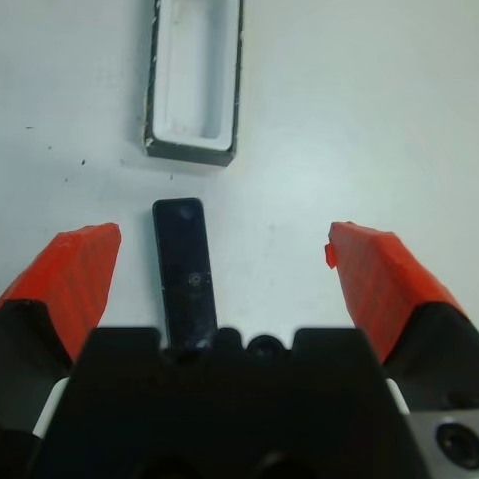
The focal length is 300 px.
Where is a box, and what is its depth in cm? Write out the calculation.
Pixel: (193, 79)
Endpoints: (148, 78), (239, 83)
Size in the image = √((239 − 148)² + (83 − 78)²) = 91 px
Actual size ≈ 4.8 cm
Depth = focal length × actual size / size in the image = 300 × 4.8 / 91 = 15.8 cm
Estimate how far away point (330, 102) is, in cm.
20.0
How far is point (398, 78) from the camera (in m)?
0.214
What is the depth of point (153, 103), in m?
0.151
